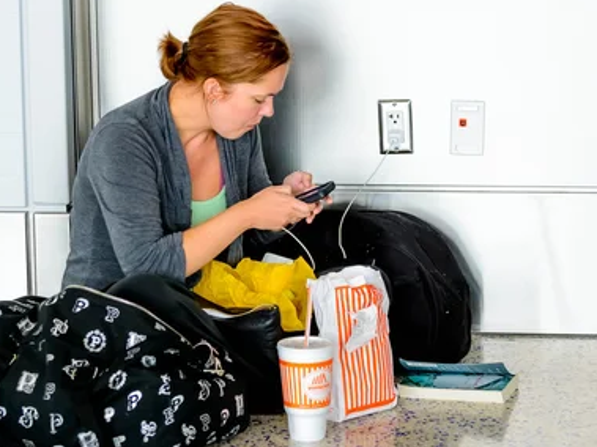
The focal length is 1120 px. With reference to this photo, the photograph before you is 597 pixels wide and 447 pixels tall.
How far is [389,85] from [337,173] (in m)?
0.24

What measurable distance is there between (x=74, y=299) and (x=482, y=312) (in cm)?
114

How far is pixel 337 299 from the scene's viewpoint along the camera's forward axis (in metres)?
2.01

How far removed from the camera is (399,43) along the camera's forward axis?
103 inches

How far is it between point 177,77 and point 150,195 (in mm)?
265

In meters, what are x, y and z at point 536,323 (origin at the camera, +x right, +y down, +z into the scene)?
(0.56, 0.24, 2.67)

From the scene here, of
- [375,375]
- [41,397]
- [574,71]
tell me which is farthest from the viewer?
[574,71]

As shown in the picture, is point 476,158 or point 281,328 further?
point 476,158

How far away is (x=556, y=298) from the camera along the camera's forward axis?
8.72 ft

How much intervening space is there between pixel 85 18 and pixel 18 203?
18.3 inches

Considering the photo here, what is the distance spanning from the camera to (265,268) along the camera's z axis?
227 centimetres

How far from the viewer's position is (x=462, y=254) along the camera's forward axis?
266 centimetres

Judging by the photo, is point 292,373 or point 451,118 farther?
point 451,118

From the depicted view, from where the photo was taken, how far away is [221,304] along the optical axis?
226 cm

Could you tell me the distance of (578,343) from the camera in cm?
261

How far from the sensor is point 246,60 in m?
2.13

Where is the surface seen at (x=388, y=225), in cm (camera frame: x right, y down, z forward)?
(20, 1, 252)

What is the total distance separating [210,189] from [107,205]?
0.28 metres

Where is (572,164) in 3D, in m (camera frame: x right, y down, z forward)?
(0.63, -0.14, 2.62)

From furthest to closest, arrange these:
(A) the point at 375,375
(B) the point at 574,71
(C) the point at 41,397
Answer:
(B) the point at 574,71 > (A) the point at 375,375 > (C) the point at 41,397

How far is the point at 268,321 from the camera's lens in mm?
2027

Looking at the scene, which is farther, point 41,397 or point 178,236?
point 178,236

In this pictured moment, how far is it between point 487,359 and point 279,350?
2.37 feet
